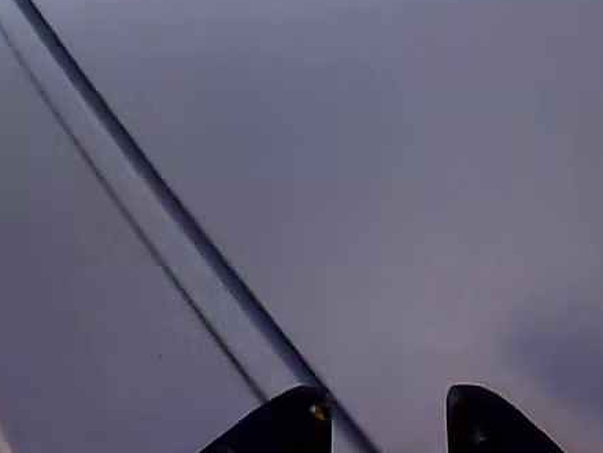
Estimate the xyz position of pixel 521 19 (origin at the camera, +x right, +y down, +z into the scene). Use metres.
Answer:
(0.050, -0.047, 0.201)

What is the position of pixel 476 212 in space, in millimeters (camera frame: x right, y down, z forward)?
(41, -3, 210)

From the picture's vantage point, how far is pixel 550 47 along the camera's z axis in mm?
195

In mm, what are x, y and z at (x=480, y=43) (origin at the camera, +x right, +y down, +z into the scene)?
(42, -43, 210)

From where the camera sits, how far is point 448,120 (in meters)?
0.216

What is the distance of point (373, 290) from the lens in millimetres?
235

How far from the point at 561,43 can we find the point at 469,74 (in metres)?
0.026

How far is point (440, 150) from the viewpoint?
8.59 inches

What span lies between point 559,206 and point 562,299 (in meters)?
0.020

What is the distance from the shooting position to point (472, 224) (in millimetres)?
211

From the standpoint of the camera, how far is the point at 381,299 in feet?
0.762

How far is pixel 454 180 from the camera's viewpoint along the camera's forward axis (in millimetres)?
215

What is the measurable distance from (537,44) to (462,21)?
0.076ft

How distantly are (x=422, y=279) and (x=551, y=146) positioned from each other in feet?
0.157

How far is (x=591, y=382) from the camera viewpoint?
7.33 inches

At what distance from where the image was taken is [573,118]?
19.1cm

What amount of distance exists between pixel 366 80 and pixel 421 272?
2.11 inches

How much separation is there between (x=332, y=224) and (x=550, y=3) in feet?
0.278
